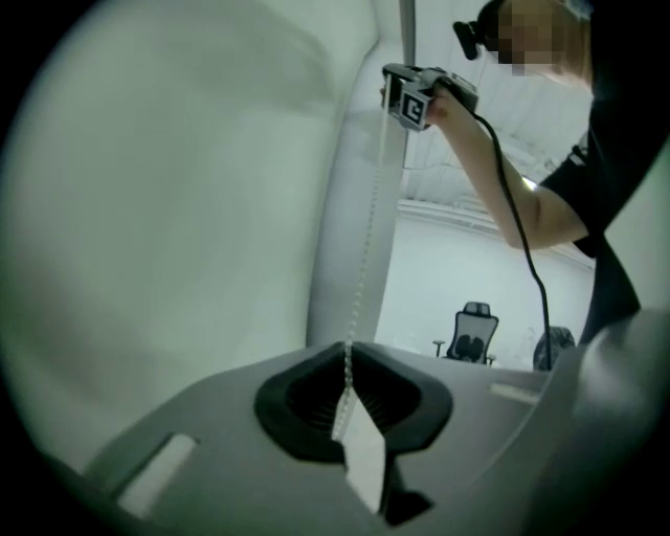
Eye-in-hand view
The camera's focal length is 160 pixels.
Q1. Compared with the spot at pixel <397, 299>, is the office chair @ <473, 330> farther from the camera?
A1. no

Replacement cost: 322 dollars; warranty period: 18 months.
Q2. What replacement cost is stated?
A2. The stated replacement cost is 322 dollars.

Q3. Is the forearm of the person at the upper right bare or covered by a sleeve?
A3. The person's forearm is bare.

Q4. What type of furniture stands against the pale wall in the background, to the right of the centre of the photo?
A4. An office chair

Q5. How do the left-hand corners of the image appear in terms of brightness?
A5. The left-hand corners are darkened to black by strong vignetting.

